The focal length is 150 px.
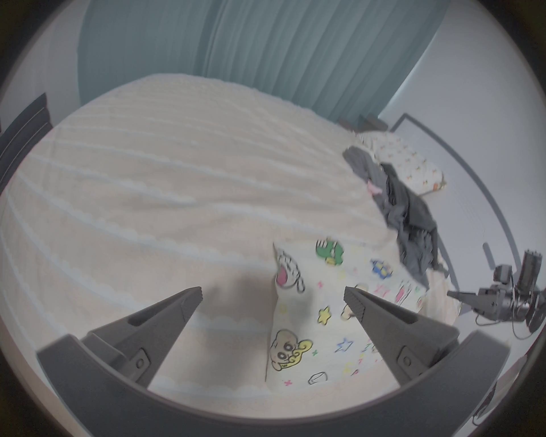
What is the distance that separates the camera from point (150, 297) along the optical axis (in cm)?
11.2

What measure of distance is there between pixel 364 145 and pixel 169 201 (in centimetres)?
120.6

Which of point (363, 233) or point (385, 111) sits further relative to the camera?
point (385, 111)

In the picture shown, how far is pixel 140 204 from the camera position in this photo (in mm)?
164

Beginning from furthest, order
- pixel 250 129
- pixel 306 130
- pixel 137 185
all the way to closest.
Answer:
pixel 306 130
pixel 250 129
pixel 137 185

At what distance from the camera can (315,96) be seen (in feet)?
3.50

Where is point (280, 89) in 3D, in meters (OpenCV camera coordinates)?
(0.075, -1.109, 1.015)

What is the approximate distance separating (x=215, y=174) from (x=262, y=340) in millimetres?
254

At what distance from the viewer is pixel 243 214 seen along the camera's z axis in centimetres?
21.7

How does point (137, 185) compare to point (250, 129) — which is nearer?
point (137, 185)

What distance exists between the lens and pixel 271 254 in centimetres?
19.9

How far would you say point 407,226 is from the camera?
1.220 ft

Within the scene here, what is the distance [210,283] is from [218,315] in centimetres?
3.4

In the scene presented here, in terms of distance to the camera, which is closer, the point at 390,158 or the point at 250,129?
the point at 250,129

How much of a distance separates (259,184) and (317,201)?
0.414 feet

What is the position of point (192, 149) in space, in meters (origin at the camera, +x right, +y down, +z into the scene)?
(-0.162, -0.142, 0.263)

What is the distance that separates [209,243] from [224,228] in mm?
29

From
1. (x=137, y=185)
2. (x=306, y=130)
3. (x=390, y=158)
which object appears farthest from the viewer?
(x=390, y=158)

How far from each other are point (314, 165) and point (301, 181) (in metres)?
0.11

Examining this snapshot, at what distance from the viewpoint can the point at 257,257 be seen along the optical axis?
188 mm

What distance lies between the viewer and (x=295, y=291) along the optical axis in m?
0.15

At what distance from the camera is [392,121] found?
999 millimetres

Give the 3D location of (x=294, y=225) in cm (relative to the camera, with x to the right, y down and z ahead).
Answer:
(3.6, 1.1, 24.2)
